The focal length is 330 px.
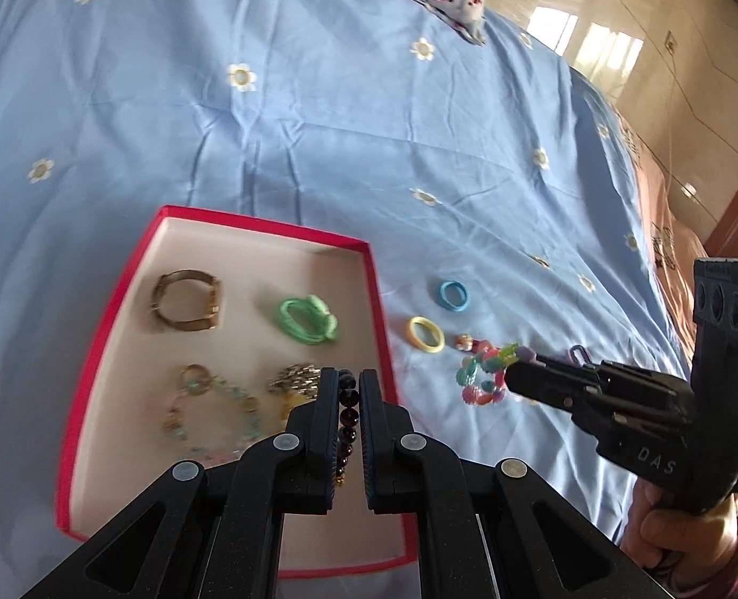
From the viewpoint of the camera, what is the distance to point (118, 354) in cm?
18.3

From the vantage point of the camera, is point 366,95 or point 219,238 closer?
point 219,238

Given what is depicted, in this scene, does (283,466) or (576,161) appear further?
(576,161)

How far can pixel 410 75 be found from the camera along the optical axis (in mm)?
467

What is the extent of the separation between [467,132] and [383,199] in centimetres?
25.8

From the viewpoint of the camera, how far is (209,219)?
27.9cm

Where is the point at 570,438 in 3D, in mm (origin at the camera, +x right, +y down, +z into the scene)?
(202, 137, 260)

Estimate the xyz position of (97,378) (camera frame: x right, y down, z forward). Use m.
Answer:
(-0.177, 0.054, 0.156)

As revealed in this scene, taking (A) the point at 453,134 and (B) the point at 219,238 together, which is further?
(A) the point at 453,134

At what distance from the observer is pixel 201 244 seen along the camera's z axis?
0.277m

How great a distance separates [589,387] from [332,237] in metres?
0.260

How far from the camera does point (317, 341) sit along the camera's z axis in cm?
25.7

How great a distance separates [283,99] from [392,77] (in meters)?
0.193

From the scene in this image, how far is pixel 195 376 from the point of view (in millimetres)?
200

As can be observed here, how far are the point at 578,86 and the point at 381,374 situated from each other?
93.7 centimetres

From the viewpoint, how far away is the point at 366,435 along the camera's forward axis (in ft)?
0.274

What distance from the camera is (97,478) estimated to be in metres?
0.126

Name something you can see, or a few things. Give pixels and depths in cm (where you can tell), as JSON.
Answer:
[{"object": "bronze bangle", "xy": [186, 298]}, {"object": "blue flowered bedsheet", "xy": [308, 132], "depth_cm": 43.3}, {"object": "pastel bead bracelet", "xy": [214, 414]}, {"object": "red tray", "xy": [136, 371], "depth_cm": 18.4}, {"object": "green hair tie", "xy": [308, 318]}, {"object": "colourful bead bracelet", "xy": [487, 373]}]
